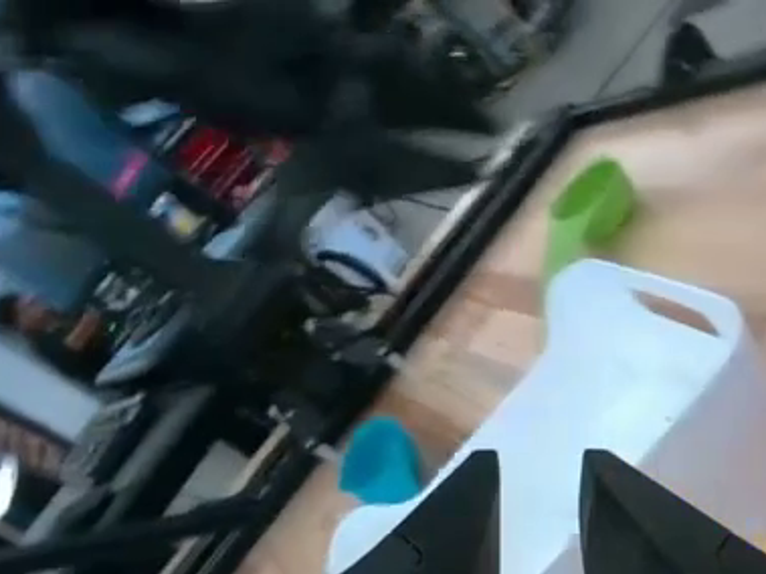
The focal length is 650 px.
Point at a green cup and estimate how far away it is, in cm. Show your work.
Pixel: (595, 205)
Endpoints: (543, 270), (623, 171)
Apparent size = √((623 − 543)² + (270 − 171)²) = 127 px
Actual size ≈ 9.6 cm
Depth = focal length × actual size / apparent size = 650 × 9.6 / 127 = 49.1 cm
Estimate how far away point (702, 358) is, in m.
0.29
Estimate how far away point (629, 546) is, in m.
0.08
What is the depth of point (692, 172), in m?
0.47
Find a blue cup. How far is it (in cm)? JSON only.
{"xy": [383, 461], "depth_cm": 47.8}
